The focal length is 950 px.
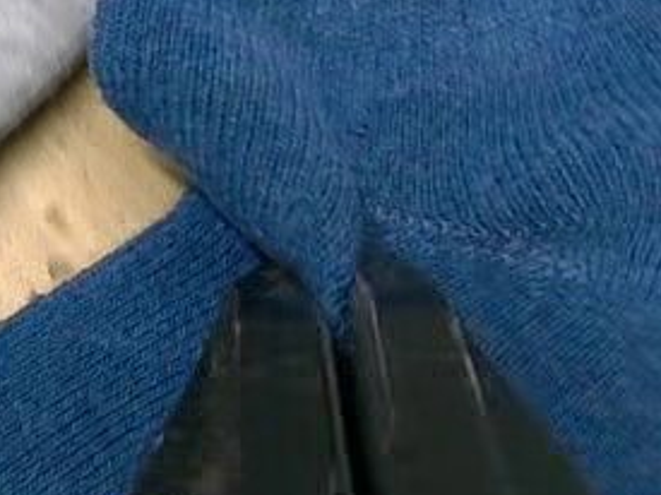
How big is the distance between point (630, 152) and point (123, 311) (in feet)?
0.20

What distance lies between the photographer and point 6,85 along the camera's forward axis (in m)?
0.11

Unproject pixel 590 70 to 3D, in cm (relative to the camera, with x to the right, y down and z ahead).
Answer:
(3.1, -2.1, 11.5)

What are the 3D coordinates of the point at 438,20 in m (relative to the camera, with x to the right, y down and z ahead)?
(0.013, -0.028, 0.115)

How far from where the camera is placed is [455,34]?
11.5 centimetres

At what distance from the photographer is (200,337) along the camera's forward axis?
0.328 feet

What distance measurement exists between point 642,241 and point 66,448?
6.7 centimetres

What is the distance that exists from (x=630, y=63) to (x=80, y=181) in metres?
0.07

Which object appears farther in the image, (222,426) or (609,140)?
(609,140)

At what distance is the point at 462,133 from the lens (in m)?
0.11

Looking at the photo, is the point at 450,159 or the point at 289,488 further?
the point at 450,159

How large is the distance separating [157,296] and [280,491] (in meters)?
0.04

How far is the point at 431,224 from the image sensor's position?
106mm

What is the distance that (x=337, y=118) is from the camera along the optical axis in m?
0.11

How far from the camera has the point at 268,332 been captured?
0.265ft

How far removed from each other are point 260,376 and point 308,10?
53mm

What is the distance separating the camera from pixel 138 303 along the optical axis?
0.328 ft

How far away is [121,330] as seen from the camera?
0.325 ft

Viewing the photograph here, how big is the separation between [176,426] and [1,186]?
0.06 m

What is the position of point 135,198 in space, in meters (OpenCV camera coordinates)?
(-0.025, -0.006, 0.119)
